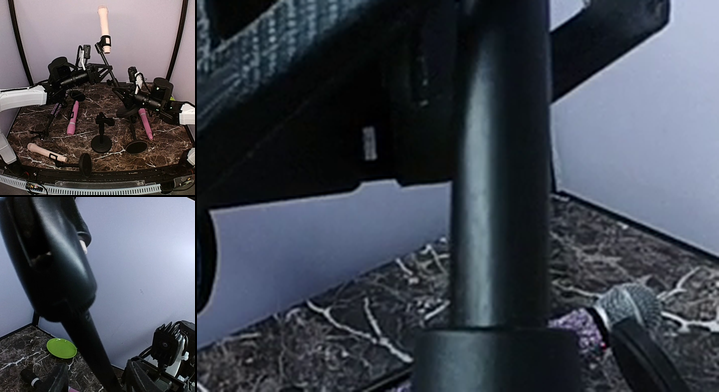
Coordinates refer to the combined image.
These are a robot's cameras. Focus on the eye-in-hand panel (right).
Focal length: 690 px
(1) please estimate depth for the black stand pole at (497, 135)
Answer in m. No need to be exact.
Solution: 0.08 metres
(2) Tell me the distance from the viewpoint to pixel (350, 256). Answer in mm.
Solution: 841 millimetres
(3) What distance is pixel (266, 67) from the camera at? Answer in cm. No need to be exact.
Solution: 9 centimetres
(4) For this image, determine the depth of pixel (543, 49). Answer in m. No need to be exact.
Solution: 0.08 metres
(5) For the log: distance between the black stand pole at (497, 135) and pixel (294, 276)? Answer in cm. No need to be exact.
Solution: 76 centimetres
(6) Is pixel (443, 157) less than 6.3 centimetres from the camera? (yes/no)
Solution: no
